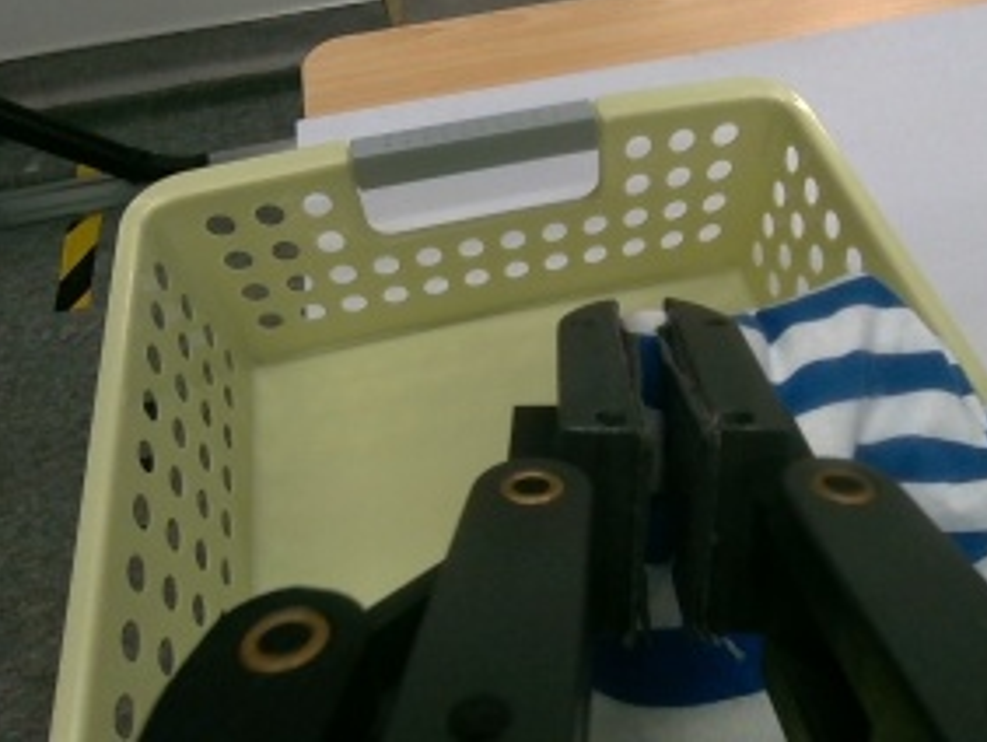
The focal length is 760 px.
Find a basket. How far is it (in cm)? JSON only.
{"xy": [330, 348], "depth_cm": 28.6}
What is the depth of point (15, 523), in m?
0.904
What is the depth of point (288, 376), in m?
0.282
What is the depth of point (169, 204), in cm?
22.4
